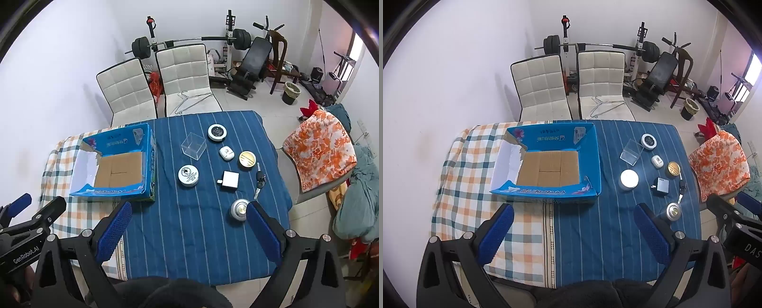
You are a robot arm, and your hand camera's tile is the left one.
Not the length, the width: how wide is the white tin at (188, 175)? (Unit: cm) 7.0 cm
What is the Euclidean distance between the white tin at (188, 175) and the white charger at (229, 180)? (Unit: cm) 13.9 cm
Which sits in front relative to the camera, the blue striped cloth at (189, 237) or the gold tin at (247, 159)? the blue striped cloth
How far does the camera sit from the round black-faced disc at (217, 133)? (Unit: cm) 55.7 cm
